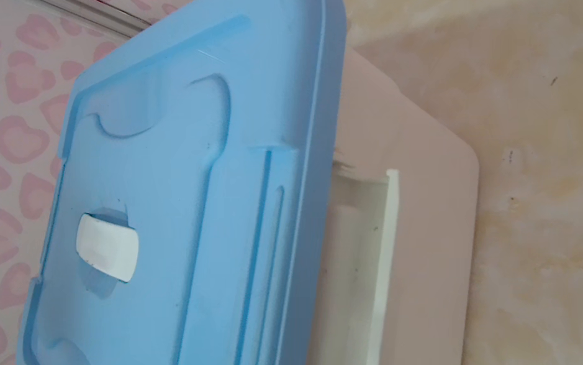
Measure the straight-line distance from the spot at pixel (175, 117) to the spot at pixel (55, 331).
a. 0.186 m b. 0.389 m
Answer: a
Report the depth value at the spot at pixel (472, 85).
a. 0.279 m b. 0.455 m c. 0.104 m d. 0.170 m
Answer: a
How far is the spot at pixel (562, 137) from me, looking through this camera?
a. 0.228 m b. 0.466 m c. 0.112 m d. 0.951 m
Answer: a
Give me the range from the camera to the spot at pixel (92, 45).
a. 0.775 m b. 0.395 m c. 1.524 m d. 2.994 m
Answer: a
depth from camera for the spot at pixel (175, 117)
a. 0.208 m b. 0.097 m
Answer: a
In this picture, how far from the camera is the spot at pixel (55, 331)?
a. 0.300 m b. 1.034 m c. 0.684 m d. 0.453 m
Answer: a
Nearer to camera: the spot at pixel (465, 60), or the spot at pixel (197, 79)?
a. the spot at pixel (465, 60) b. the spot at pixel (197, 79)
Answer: b
